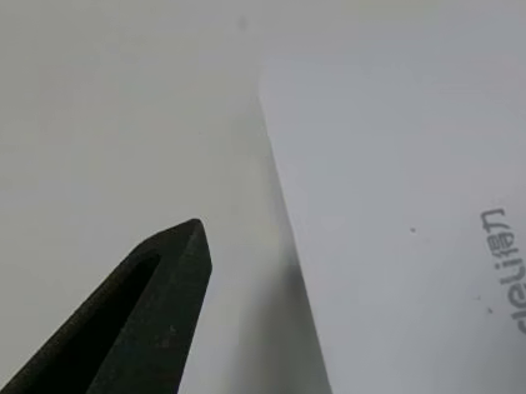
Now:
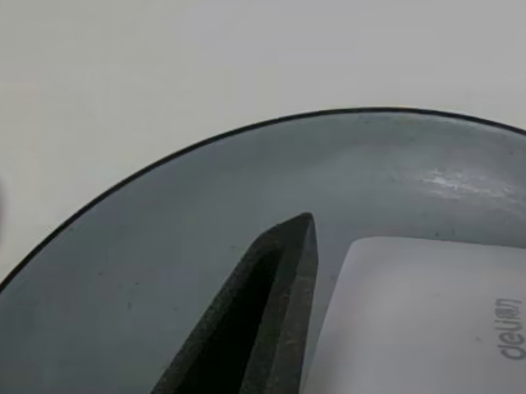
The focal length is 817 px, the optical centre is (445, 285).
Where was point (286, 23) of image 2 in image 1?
out of view
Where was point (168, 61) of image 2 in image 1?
out of view
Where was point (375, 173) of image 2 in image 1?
out of view
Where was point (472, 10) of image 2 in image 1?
out of view
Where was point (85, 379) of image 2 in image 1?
out of view
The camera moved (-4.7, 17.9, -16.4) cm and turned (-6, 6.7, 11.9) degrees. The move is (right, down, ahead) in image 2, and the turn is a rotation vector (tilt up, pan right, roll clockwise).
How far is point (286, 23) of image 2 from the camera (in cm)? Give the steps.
In image 1: out of view, so can't triangulate
Depth by eye ≈ 29.1 cm
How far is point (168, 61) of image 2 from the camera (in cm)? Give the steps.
In image 1: out of view, so can't triangulate
Depth by eye ≈ 27.8 cm
